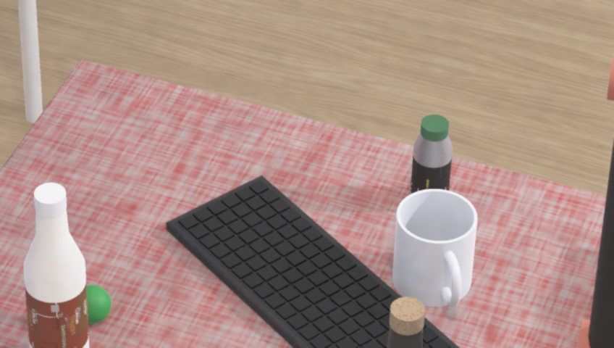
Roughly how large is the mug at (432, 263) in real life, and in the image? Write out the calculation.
Real size: about 12.3 cm
Opposite edges: (430, 306), (438, 189)
Apparent size = sqrt((438 - 430)^2 + (306 - 189)^2) = 117 px
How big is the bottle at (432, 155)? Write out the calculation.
Real size: about 8.3 cm
Opposite edges: (430, 188), (435, 115)
Apparent size = sqrt((435 - 430)^2 + (188 - 115)^2) = 73 px
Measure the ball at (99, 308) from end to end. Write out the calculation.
Real size: about 3.6 cm
Opposite edges: (98, 286), (100, 321)
Apparent size = sqrt((100 - 98)^2 + (321 - 286)^2) = 35 px
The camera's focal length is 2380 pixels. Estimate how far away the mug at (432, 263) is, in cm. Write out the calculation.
Depth = focal length * real size / apparent size = 2380 * 12.3 / 117 = 250.2 cm
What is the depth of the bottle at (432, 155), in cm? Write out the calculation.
Depth = focal length * real size / apparent size = 2380 * 8.3 / 73 = 270.6 cm
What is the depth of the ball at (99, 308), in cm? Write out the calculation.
Depth = focal length * real size / apparent size = 2380 * 3.6 / 35 = 244.8 cm
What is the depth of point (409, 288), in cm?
248.7
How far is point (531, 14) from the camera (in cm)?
417.1
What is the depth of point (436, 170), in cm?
256.2
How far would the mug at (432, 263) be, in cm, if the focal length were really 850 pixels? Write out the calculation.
Depth = focal length * real size / apparent size = 850 * 12.3 / 117 = 89.4 cm
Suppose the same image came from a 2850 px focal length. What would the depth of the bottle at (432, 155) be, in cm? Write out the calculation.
Depth = focal length * real size / apparent size = 2850 * 8.3 / 73 = 324.0 cm
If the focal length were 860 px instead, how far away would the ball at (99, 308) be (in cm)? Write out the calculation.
Depth = focal length * real size / apparent size = 860 * 3.6 / 35 = 88.5 cm
